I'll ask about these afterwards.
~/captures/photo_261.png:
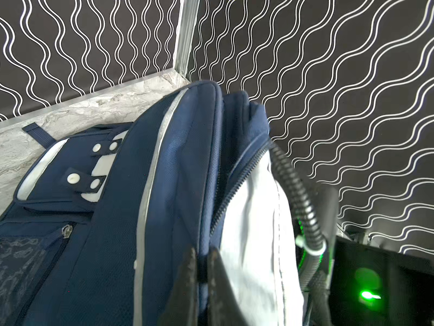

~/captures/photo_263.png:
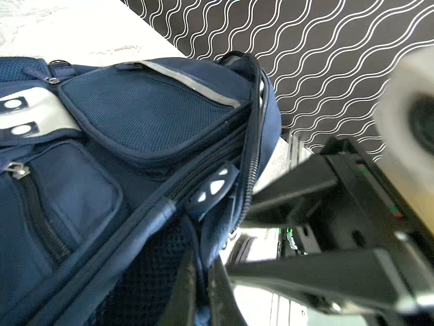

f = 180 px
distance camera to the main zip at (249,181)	11 cm
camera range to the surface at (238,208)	11 cm
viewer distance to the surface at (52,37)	29 cm
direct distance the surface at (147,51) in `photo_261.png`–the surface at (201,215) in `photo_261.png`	55 cm
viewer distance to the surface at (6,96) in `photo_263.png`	20 cm
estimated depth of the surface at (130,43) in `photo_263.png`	38 cm
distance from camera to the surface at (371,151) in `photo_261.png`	42 cm
